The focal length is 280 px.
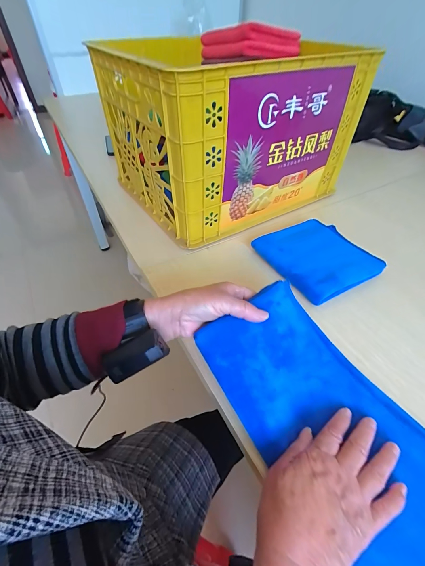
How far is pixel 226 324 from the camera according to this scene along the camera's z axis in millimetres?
317

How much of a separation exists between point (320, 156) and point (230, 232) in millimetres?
269

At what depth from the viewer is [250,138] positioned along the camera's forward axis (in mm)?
472

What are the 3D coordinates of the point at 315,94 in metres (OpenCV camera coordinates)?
(0.187, -0.343, 0.504)

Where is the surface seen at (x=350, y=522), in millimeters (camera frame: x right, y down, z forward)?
(111, 193, 223)

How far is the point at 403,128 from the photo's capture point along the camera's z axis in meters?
1.173

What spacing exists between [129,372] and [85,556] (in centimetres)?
14.6

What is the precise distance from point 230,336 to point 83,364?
6.61 inches

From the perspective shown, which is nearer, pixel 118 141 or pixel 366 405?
pixel 366 405

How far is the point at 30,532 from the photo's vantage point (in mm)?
131

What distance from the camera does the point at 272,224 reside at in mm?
649

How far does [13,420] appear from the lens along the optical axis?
7.45 inches

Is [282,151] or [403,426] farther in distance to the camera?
[282,151]

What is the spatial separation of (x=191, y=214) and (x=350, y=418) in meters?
0.395

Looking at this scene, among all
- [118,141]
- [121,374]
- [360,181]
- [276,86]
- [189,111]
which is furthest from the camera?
[360,181]

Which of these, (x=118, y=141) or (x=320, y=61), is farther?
(x=118, y=141)

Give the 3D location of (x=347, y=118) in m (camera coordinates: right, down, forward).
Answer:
(0.296, -0.361, 0.606)

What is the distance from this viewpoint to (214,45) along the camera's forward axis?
2.450 ft

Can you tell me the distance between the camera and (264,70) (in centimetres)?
41.8

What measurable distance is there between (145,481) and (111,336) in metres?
0.241

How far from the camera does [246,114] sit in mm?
441

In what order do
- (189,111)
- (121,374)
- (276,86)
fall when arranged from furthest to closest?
(276,86)
(189,111)
(121,374)

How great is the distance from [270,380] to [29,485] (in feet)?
0.746
